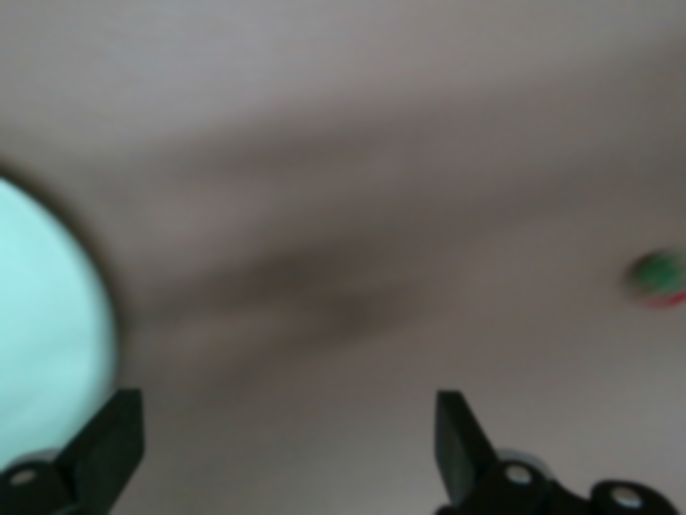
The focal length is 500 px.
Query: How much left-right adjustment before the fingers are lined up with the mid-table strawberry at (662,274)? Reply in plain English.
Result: Estimate: 23.4cm right.
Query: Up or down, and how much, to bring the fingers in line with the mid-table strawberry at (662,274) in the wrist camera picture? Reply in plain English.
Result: Jog 0.8cm up.
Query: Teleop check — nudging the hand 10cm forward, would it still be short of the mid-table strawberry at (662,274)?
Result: Yes.
